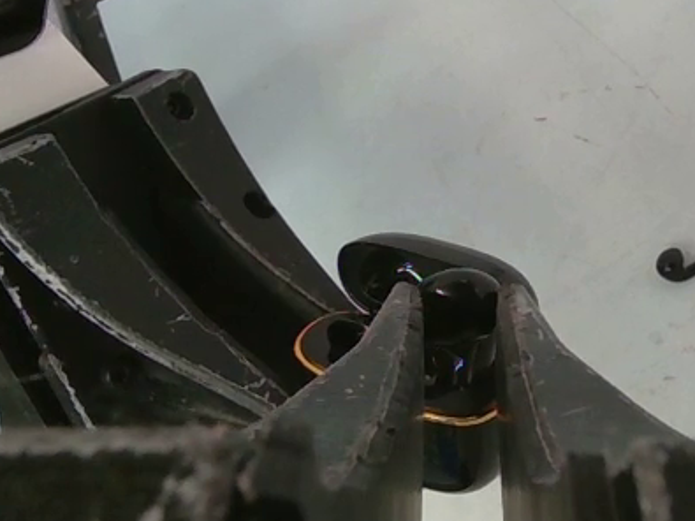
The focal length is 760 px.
[INFO] point (534, 208) distance from viewpoint: 43.2 cm
[INFO] distance from camera to point (44, 71): 20.6 cm
[INFO] extra depth of point (674, 273) over point (363, 296): 18.8 cm
[INFO] nearest to cam (point (398, 27)|point (73, 266)): point (73, 266)
[INFO] point (248, 263) → point (363, 296) length: 3.3 cm
[INFO] distance camera to point (248, 263): 20.1 cm
